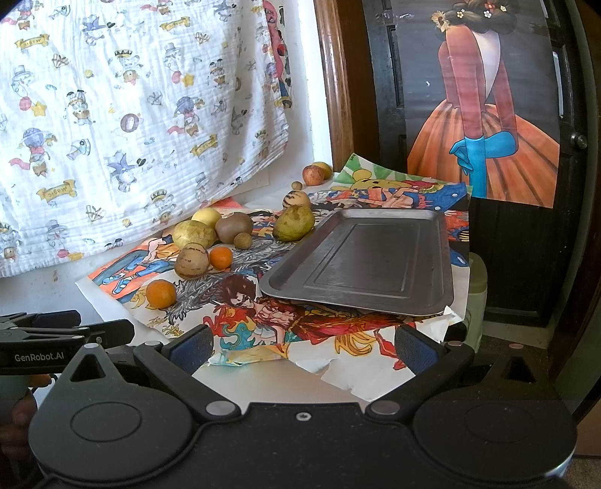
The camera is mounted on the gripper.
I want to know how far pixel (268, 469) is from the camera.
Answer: Pixel (268, 469) sits about 3.8 cm away.
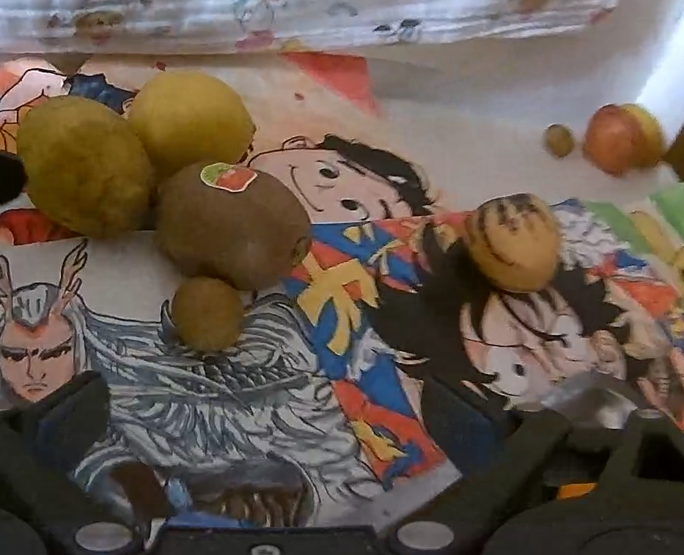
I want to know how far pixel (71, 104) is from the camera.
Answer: Pixel (71, 104) sits about 19.7 cm away.
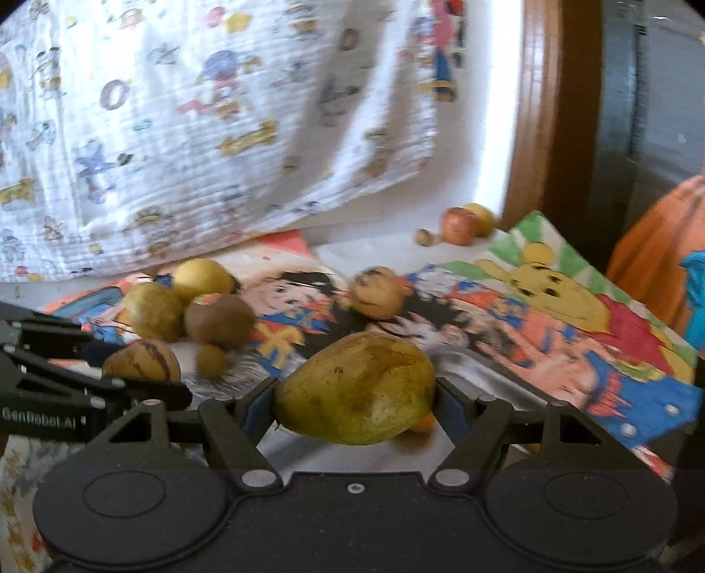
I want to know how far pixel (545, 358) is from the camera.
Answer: Pixel (545, 358) sits about 27.0 cm away.
